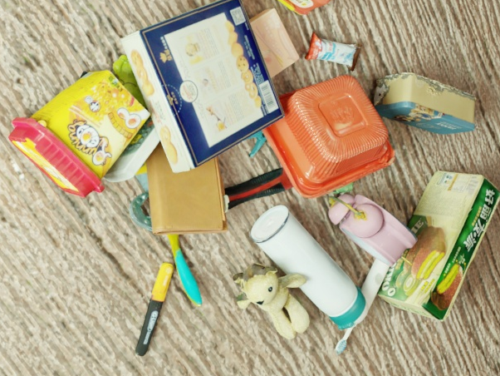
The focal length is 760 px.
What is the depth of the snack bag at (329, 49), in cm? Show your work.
Edge pixels: (309, 45), (358, 59)
Real size parallel to the image plane ≈ 7.8 cm
Size in the image = √((358 - 309)² + (59 - 45)²) = 51 px
Distance = focal length × real size / size in the image = 760 × 7.8 / 51 = 116.2 cm
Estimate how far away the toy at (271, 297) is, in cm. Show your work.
Edge pixels: (233, 280), (306, 280)
Real size parallel to the image plane ≈ 10.3 cm
Size in the image = 306 - 233 = 73 px
Distance = focal length × real size / size in the image = 760 × 10.3 / 73 = 107.2 cm
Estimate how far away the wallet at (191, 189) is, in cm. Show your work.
Edge pixels: (161, 141), (160, 234)
Real size parallel to the image plane ≈ 12.1 cm
Size in the image = √((161 - 160)² + (234 - 141)²) = 93 px
Distance = focal length × real size / size in the image = 760 × 12.1 / 93 = 98.9 cm
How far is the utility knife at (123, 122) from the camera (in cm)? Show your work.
Edge pixels: (104, 71), (127, 180)
Real size parallel to the image plane ≈ 14.3 cm
Size in the image = √((127 - 104)² + (180 - 71)²) = 111 px
Distance = focal length × real size / size in the image = 760 × 14.3 / 111 = 97.9 cm
